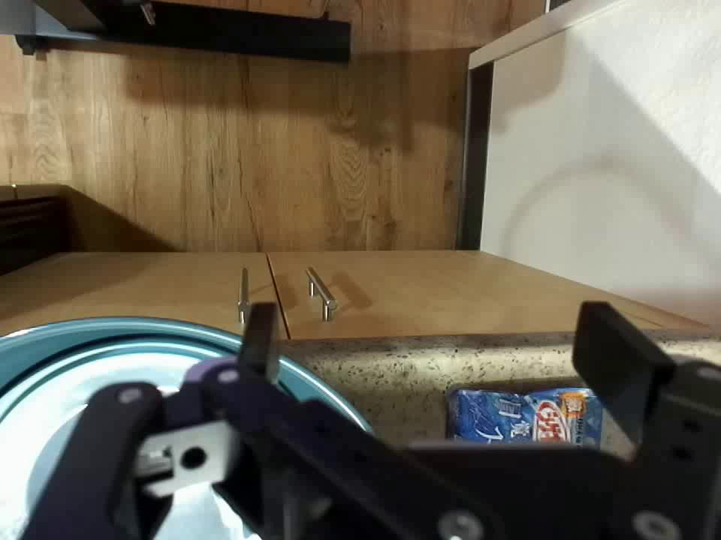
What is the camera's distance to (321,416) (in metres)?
0.095

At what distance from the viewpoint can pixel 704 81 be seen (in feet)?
2.113

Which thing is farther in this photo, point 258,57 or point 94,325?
point 258,57

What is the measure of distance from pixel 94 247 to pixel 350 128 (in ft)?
2.011

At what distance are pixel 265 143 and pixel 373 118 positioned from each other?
9.81 inches

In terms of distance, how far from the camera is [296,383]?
27.4 centimetres

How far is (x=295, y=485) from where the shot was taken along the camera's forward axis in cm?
9.2

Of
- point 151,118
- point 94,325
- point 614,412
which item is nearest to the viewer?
point 614,412

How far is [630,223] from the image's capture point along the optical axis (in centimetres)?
76.5

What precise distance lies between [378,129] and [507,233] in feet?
1.221

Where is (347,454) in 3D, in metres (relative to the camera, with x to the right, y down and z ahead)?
(-0.002, 0.029, 0.086)

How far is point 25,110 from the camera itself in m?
1.076

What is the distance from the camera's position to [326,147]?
1.225m

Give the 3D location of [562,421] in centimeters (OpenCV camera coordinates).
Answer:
(15.8, 11.9, 44.3)

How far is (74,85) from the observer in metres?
1.089

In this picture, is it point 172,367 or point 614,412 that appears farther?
point 172,367

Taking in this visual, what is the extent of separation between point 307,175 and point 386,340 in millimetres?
858

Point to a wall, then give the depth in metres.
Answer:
(707,150), 0.643 metres
